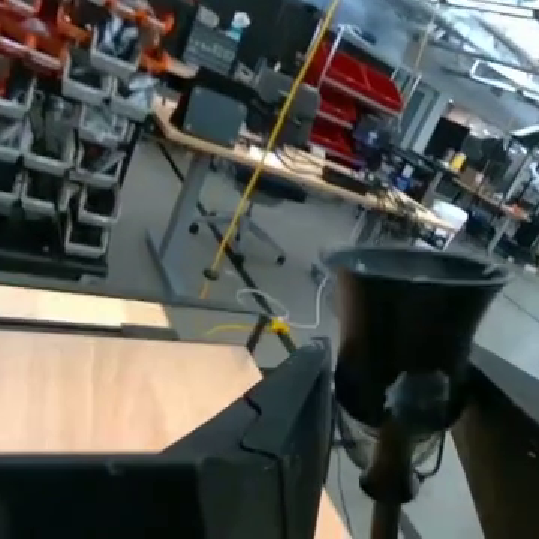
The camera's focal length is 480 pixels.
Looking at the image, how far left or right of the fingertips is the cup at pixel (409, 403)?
2 millimetres right
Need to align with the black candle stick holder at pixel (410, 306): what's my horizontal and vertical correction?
2 millimetres right, 22 millimetres up
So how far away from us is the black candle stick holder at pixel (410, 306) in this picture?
81 millimetres
